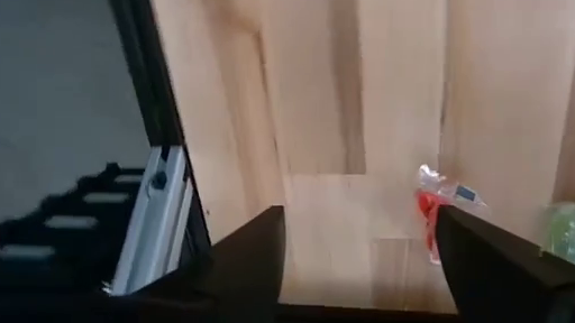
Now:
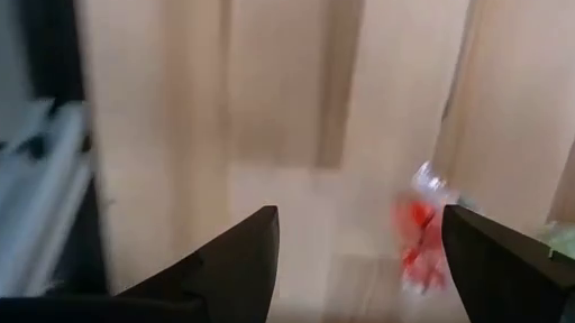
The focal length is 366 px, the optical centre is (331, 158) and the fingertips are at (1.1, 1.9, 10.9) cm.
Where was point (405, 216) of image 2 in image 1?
[421, 205]
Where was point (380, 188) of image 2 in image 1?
[399, 184]
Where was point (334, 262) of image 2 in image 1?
[372, 245]
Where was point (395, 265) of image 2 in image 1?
[422, 244]
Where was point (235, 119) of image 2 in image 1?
[282, 144]
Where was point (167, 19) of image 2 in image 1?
[225, 79]
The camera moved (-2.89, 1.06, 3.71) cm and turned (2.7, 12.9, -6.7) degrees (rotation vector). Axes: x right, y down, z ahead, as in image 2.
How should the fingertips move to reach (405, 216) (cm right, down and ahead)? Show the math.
Match in image 1: (421, 205)
Lens distortion: small
With the camera's turn undone = (421, 205) rotated by (-2.7, -12.9, 6.7) degrees = (330, 226)
Shift in x = 330 - 405 = -75 px
Pixels from centre = 330 - 331 = -1 px
Depth = (focal length * move right - pixels from centre * move ahead) / shift = (366 * (-2.89) - (-1) * 3.71) / (-75) = (-1057.74 - (-3.71)) / (-75) = -1054.03 / (-75) = 14.1 cm
Right of the camera = (x - centre x) * depth / focal length = (405 - 331) * 14.1 / 366 = 2.9 cm
Down from the camera = (y - centre y) * depth / focal length = (216 - 158) * 14.1 / 366 = 2.2 cm
Offset = (right, down, depth) - fingertips = (2.9, 2.2, 14.1) - (1.1, 1.9, 10.9) = (1.8, 0.3, 3.2) cm
Between the fingers? no
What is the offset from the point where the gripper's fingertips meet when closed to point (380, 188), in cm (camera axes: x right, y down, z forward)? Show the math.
Match in image 1: (399, 184)
Lens distortion: small
With the camera's turn undone = (399, 184) rotated by (-2.7, -12.9, 6.7) degrees = (312, 204)
Shift in x = 312 - 380 = -68 px
Pixels from centre = 312 - 331 = -19 px
Depth = (focal length * move right - pixels from centre * move ahead) / shift = (366 * (-2.89) - (-19) * 3.71) / (-68) = (-1057.74 - (-70.49)) / (-68) = -987.25 / (-68) = 14.5 cm
Right of the camera = (x - centre x) * depth / focal length = (380 - 331) * 14.5 / 366 = 1.9 cm
Down from the camera = (y - centre y) * depth / focal length = (188 - 158) * 14.5 / 366 = 1.2 cm
Offset = (right, down, depth) - fingertips = (1.9, 1.2, 14.5) - (1.1, 1.9, 10.9) = (0.8, -0.7, 3.6) cm
Between the fingers? no
